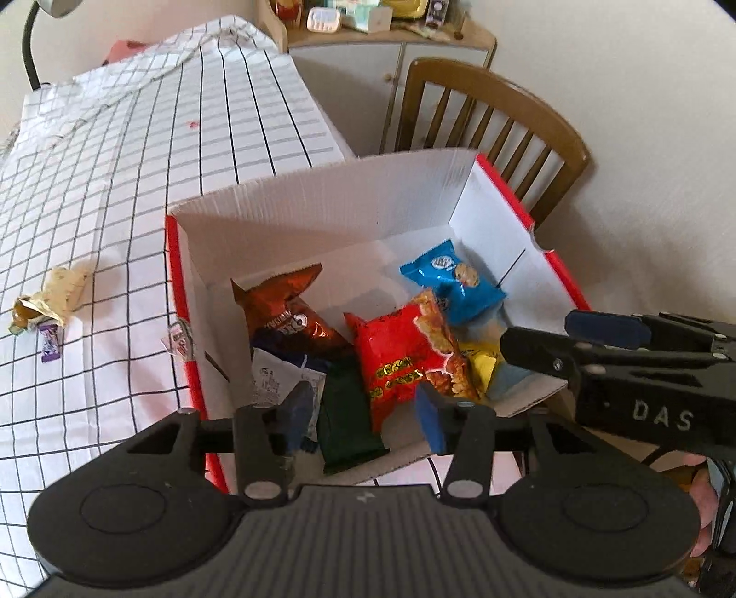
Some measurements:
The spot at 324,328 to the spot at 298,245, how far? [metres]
~0.098m
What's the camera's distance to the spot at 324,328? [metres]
~0.266m
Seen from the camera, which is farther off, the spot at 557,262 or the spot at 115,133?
the spot at 115,133
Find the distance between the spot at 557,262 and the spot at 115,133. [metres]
~0.679m
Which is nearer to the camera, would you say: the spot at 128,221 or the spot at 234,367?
the spot at 234,367
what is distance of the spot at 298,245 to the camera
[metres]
~0.321m
